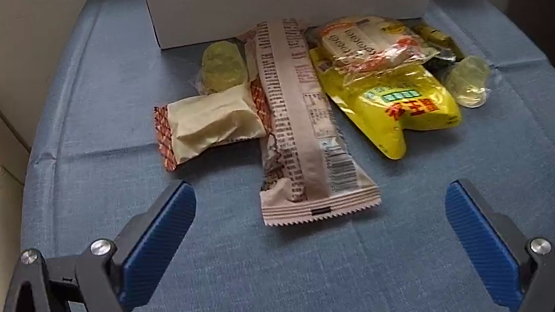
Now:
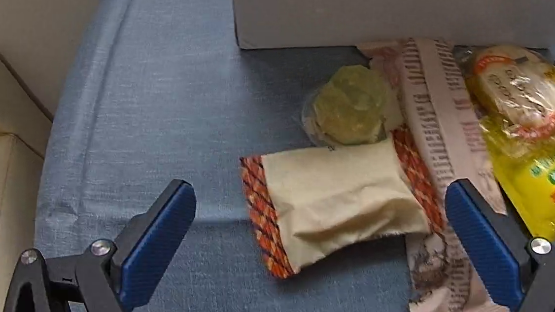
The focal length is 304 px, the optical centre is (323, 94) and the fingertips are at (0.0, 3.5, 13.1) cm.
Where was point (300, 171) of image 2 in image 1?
[186, 106]
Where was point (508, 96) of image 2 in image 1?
[341, 46]
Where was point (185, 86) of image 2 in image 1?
[126, 77]
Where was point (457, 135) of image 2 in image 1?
[290, 73]
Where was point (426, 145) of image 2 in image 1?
[265, 81]
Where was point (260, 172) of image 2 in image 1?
[165, 113]
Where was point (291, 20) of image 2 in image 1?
[189, 25]
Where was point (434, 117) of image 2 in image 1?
[273, 65]
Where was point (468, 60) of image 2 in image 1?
[318, 30]
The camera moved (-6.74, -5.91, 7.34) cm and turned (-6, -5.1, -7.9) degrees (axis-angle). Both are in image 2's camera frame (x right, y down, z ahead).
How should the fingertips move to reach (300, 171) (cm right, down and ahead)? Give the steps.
Match in image 1: (186, 106)
Lens distortion: small
Without the rotation = (186, 106) rotated by (6, 5.1, 7.9) degrees = (219, 58)
Parallax in y = 58 - 171 = -113 px
Pixels from centre = 58 - 94 = -36 px
Depth = (focal length * move down - pixels from centre * move ahead) / parallax = (304 * (-5.91) - (-36) * 7.34) / (-113) = (-1796.64 - (-264.24)) / (-113) = -1532.4 / (-113) = 13.6 cm
Right of the camera = (x - centre x) * depth / focal length = (300 - 323) * 13.6 / 304 = -1.0 cm
Down from the camera = (y - centre y) * depth / focal length = (171 - 94) * 13.6 / 304 = 3.4 cm
Offset = (right, down, depth) - fingertips = (-1.0, 3.4, 13.6) - (0.0, 3.5, 13.1) = (-1.0, -0.1, 0.5) cm
Between the fingers? maybe
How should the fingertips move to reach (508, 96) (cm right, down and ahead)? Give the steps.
Match in image 1: (341, 46)
Lens distortion: too large to triangulate
Estimated depth: about 15.5 cm
Right of the camera: about 10.9 cm
Down from the camera: about 0.2 cm
Offset = (right, down, depth) - fingertips = (10.9, 0.2, 15.5) - (0.0, 3.5, 13.1) = (10.9, -3.3, 2.4) cm
Between the fingers? no
